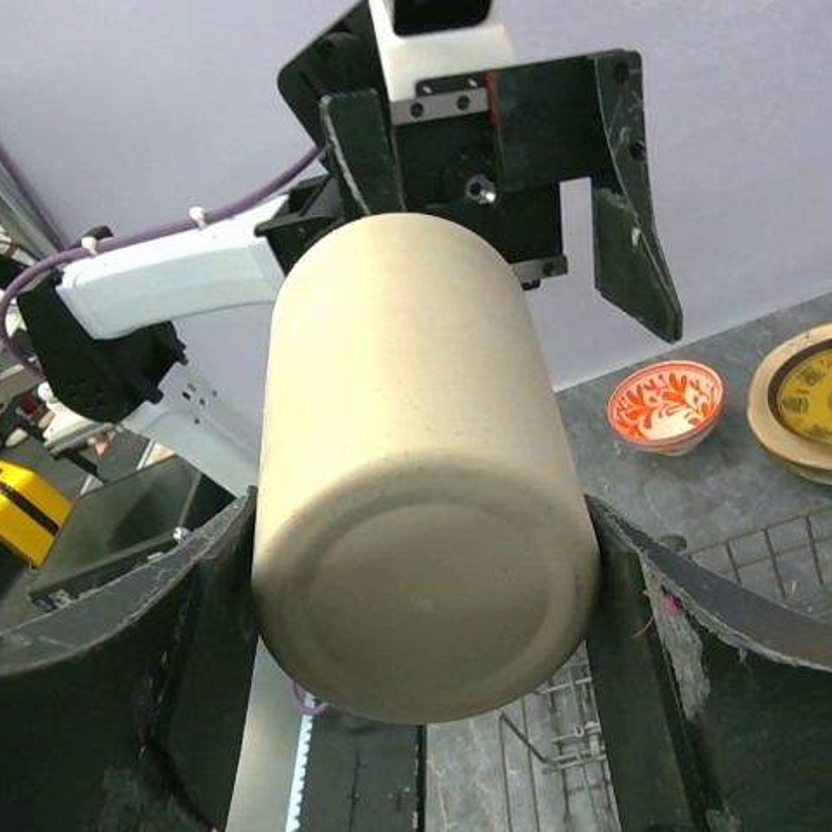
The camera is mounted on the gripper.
closest between the tall beige tumbler and the red-and-white bowl	tall beige tumbler
the tall beige tumbler est. width (inches)	2
